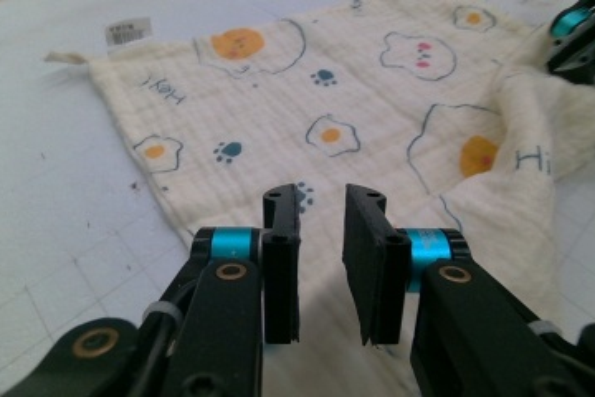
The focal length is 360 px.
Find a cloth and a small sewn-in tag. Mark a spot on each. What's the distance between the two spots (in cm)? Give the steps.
Cloth: at (392, 95), depth ≈ 21.9 cm
Small sewn-in tag: at (129, 30), depth ≈ 26.1 cm
Gap across the image ≈ 18.9 cm
Depth gap = 26.1 - 21.9 = 4.2 cm
Distance = √(gap across the image² + depth gap²) = √(18.9² + 4.2²) = 19.4 cm
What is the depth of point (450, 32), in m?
0.264
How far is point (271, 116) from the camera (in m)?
0.207
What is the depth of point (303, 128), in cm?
20.0
